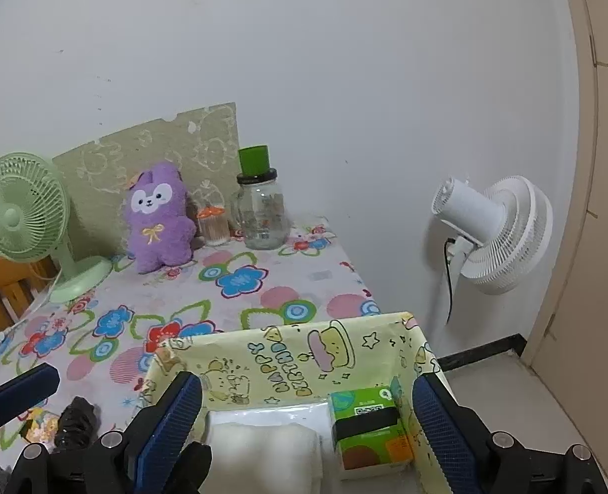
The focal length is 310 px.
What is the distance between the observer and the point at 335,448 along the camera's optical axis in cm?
19.5

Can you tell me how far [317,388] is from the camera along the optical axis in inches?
9.15

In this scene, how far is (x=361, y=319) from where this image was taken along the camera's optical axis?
0.217 m

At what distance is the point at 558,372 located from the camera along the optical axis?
837mm

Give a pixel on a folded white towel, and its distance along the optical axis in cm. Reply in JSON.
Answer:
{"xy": [264, 461], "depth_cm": 17.6}

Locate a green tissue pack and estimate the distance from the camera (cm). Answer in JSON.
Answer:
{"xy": [370, 430], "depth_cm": 19.4}

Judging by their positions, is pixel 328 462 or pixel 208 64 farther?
pixel 208 64

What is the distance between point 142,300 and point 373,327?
0.400 metres

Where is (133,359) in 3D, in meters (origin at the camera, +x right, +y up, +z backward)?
(-0.220, -0.136, -0.330)

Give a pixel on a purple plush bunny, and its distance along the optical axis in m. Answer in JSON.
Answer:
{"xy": [158, 219], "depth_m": 0.535}

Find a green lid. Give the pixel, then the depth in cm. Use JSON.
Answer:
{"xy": [254, 161], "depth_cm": 51.3}

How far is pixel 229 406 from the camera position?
237 mm

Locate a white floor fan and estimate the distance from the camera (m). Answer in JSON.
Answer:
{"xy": [493, 234], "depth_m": 0.576}

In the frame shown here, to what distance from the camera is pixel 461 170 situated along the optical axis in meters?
0.722

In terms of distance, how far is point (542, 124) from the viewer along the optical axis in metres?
0.679

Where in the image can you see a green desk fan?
(27, 219)

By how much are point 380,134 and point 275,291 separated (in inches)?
17.70

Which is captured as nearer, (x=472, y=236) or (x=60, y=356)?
(x=60, y=356)

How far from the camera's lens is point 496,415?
2.808 feet

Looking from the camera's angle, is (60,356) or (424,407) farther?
(60,356)

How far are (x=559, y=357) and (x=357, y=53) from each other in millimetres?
1242

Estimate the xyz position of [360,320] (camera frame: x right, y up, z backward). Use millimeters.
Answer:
(42, -53, -217)

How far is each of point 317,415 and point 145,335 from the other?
0.897ft
